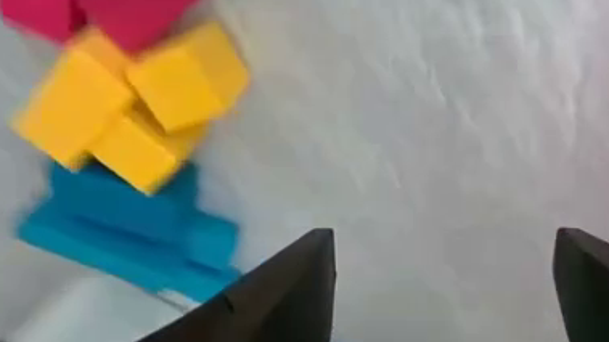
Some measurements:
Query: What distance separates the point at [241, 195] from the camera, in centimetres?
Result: 27.7 cm
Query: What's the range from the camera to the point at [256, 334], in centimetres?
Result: 6.6 cm
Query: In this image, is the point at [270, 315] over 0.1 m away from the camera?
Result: No
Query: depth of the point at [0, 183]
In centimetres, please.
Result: 32.2 cm
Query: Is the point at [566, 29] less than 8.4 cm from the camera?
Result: No
